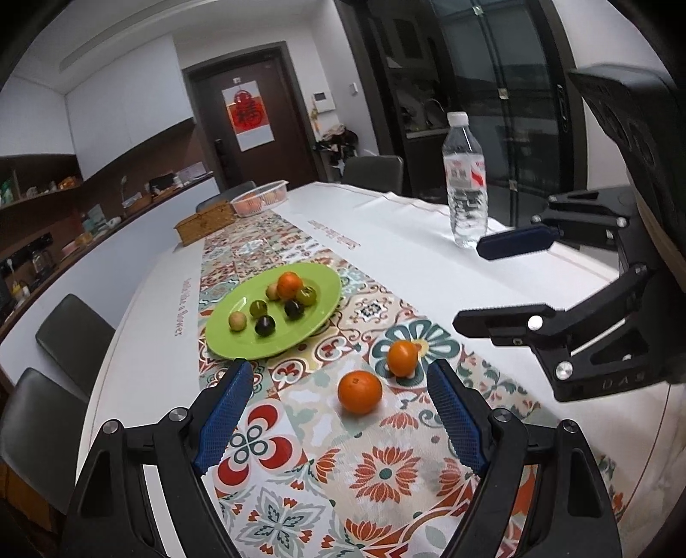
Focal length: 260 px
(1) Teleop here, how wide is the orange tomato near 360,392 so I can set the jaws (mm)? Roughly is fine. Digits only.
Solution: 38
(2) Distance from camera: which is greater, the green plate or the woven box near 218,216?
Solution: woven box
(3) Let me check the distance from the green plate near 230,344 to the woven box near 218,216. Report lengths in mm. Roughly is fine. Digits only.
Solution: 815
